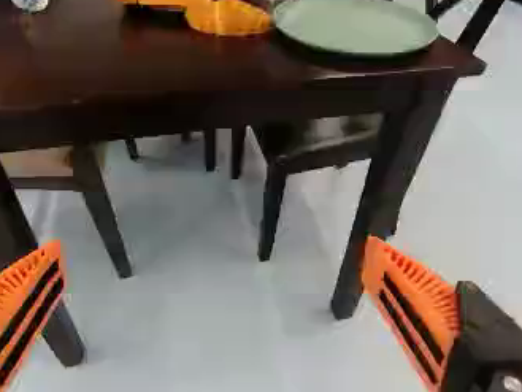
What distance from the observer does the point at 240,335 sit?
0.985 m

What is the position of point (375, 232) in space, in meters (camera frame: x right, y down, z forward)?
(0.216, 0.070, 0.776)

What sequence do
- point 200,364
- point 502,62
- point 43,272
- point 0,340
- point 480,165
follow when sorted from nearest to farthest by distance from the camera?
point 0,340 → point 43,272 → point 200,364 → point 480,165 → point 502,62

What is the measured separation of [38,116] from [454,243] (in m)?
1.228

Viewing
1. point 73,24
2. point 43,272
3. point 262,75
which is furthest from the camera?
point 73,24

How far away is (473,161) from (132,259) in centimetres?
133.1

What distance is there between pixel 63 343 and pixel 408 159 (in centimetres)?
77.7

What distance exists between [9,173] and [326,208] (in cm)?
93.8

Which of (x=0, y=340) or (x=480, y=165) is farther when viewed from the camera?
(x=480, y=165)

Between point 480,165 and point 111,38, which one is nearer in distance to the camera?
point 111,38

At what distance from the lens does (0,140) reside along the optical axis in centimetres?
42.6

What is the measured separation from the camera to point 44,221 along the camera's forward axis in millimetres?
1149

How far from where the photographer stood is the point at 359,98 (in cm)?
52.9

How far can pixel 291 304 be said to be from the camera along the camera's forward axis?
3.473 ft

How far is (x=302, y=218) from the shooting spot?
1.269 metres

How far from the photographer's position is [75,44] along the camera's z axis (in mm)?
516

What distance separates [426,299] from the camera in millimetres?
148

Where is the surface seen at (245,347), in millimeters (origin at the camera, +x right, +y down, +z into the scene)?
(-45, 369, 968)

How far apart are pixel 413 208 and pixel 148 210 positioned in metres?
0.887

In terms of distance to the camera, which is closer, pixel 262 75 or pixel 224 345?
pixel 262 75

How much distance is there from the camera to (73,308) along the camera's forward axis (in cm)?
97.3

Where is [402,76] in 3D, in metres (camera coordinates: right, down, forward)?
(0.183, -0.156, 0.512)

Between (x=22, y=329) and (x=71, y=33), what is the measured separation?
54.8 centimetres
